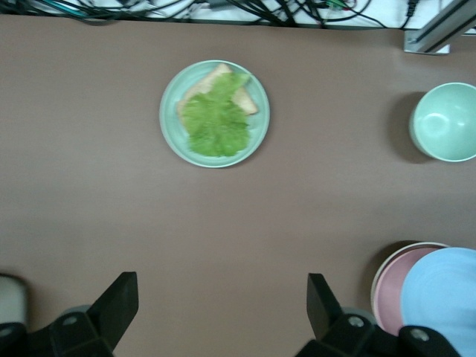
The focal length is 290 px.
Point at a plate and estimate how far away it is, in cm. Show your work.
Location: (175, 135)
Opposite edges: (159, 114), (269, 114)
Size in pixels = 269 - 159 = 110 px
True size ≈ 20.6 cm
Distance = focal length × true size / size in pixels = 290 × 20.6 / 110 = 54.3 cm
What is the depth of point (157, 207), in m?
0.562
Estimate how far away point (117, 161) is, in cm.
56.6
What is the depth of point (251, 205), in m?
0.555
